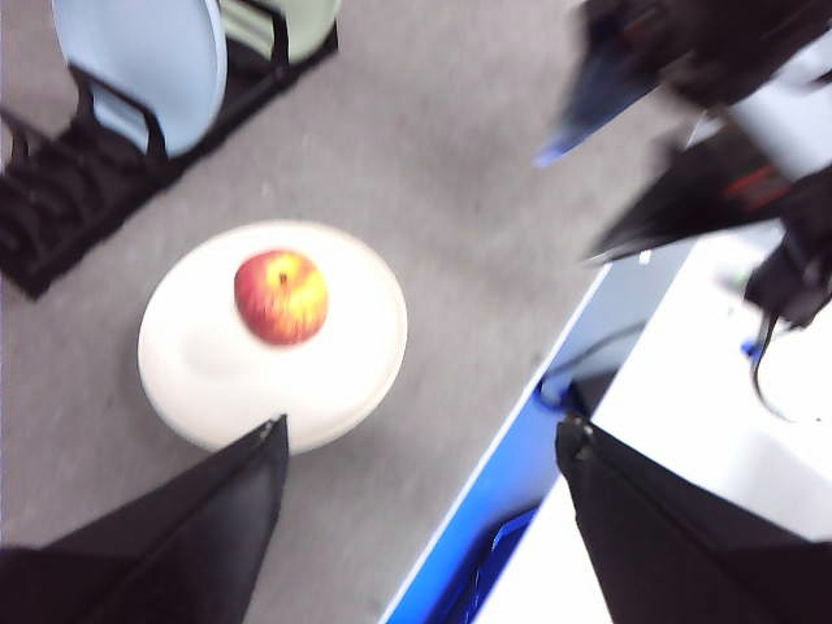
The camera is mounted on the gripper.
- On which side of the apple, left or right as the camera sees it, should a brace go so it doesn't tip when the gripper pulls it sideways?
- Right
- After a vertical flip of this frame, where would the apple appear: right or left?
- Left
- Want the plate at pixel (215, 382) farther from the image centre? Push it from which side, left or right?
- Right
